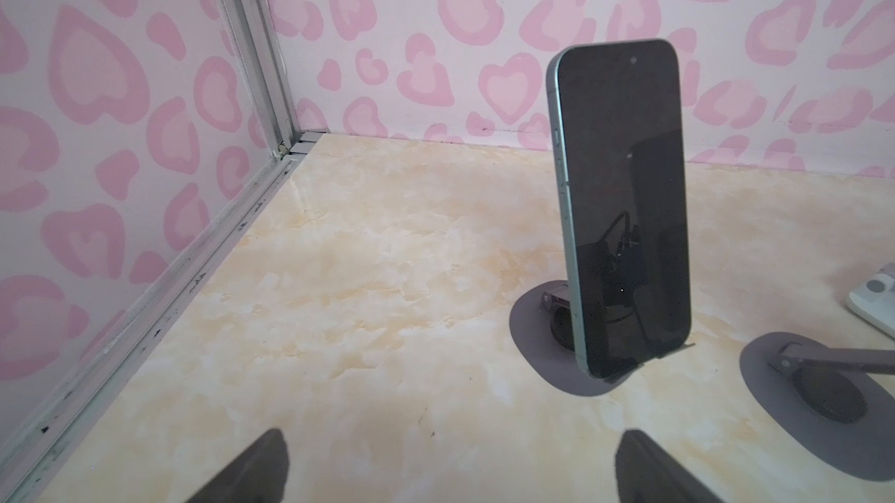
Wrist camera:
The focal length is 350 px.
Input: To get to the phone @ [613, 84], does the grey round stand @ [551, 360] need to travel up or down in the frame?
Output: up
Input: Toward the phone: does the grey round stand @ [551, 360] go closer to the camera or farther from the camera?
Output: closer
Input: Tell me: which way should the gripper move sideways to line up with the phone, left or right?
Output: right
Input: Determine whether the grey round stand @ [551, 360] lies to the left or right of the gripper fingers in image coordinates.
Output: right
